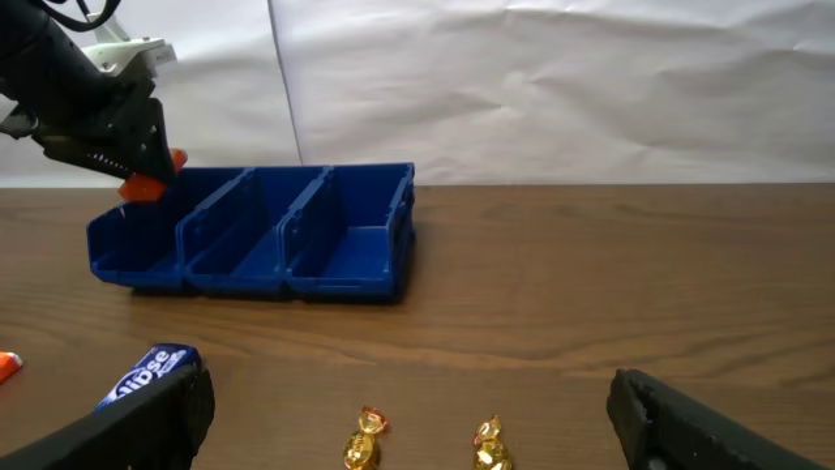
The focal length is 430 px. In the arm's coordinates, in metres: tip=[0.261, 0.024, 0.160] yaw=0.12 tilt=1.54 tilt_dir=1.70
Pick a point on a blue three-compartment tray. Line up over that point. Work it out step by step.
Blue three-compartment tray: at (282, 230)
Spot straight below the gripper: below the image
Gap right in the image ≈ -0.128 m
Gap up in the image ≈ 0.247 m
Image right, in the arm's axes = (cos(yaw), sin(yaw)) = (cos(0.12), sin(0.12)) = (0.993, 0.120)
Image up, in the arm's axes = (-sin(yaw), cos(yaw)) = (-0.120, 0.993)
Move = gap right × image right + gap up × image up = -0.128 × (0.993, 0.120) + 0.247 × (-0.120, 0.993) = (-0.157, 0.230) m
New position = tip + move = (0.261, 0.024) + (-0.157, 0.230) = (0.104, 0.254) m
Length of the move = √((-0.157)² + 0.230²) = 0.278 m
Lined up before moving (within 0.02 m)? 0.278 ≥ 0.02, so no
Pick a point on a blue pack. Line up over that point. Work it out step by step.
Blue pack: at (170, 357)
Spot straight below the gripper: below the image
Gap right in the image ≈ -0.198 m
Gap up in the image ≈ 0.154 m
Image right, in the arm's axes = (cos(yaw), sin(yaw)) = (cos(0.12), sin(0.12)) = (0.993, 0.120)
Image up, in the arm's axes = (-sin(yaw), cos(yaw)) = (-0.120, 0.993)
Move = gap right × image right + gap up × image up = -0.198 × (0.993, 0.120) + 0.154 × (-0.120, 0.993) = (-0.215, 0.129) m
New position = tip + move = (0.261, 0.024) + (-0.215, 0.129) = (0.046, 0.153) m
Length of the move = √((-0.215)² + 0.129²) = 0.251 m
Lined up before moving (within 0.02 m)? 0.251 ≥ 0.02, so no
